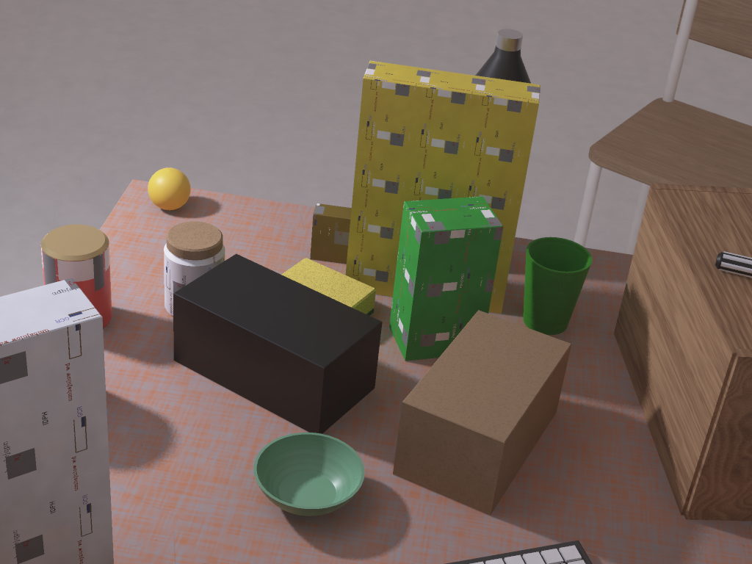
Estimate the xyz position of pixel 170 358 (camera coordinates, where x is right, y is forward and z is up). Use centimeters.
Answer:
(-23.3, 136.3, -8.6)

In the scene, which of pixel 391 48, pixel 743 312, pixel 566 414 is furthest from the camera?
pixel 391 48

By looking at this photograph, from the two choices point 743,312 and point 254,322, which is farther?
point 254,322

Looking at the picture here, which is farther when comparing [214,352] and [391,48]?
[391,48]

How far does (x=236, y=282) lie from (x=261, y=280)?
28mm

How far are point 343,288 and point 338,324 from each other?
0.16 metres

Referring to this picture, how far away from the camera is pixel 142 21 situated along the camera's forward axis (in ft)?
14.05

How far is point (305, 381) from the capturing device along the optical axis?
4.090 ft

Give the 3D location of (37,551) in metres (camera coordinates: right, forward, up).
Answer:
(-0.281, 1.002, -0.224)

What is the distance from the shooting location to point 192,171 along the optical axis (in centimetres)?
342.3

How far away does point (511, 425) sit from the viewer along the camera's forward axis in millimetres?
1167

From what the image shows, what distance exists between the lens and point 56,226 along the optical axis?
3.12m

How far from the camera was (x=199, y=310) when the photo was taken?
1.29 meters

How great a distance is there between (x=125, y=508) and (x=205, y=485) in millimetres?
82

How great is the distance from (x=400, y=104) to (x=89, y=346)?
0.56 metres

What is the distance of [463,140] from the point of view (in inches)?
53.98

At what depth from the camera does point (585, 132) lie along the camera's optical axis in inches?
151.90
